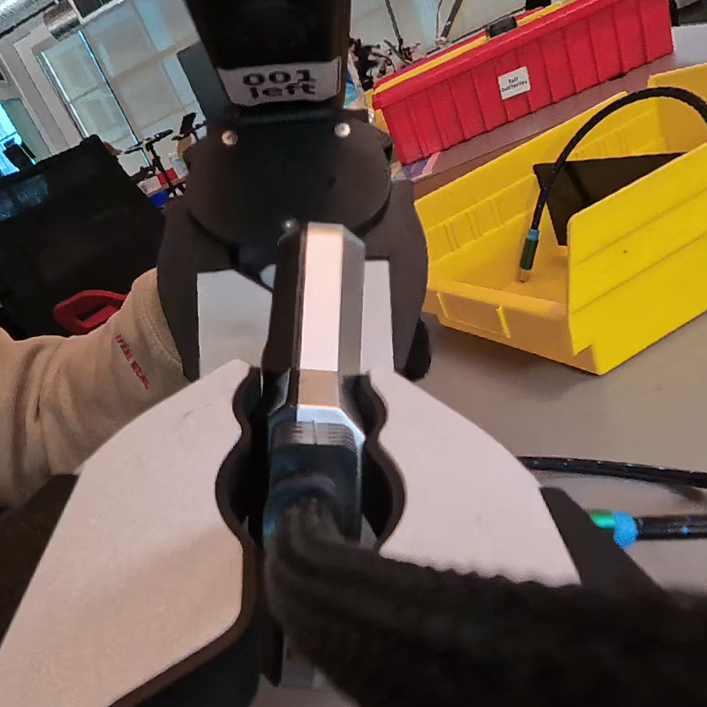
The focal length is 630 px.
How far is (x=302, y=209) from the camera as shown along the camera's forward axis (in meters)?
0.222

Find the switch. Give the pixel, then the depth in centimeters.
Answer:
(321, 310), 12.1 centimeters

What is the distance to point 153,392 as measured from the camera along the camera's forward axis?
38.7 centimetres

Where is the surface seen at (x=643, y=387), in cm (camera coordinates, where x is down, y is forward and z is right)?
(2.3, 36.3, 15.9)

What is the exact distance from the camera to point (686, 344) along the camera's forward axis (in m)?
0.386

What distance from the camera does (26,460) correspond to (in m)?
0.424

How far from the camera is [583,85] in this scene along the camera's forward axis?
0.945 metres

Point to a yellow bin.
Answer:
(701, 197)

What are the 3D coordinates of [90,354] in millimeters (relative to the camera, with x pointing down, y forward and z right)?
(4, 414, -179)

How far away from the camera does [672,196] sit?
14.32 inches

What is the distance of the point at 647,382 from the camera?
0.366 meters

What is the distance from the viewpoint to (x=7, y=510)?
17.40 inches
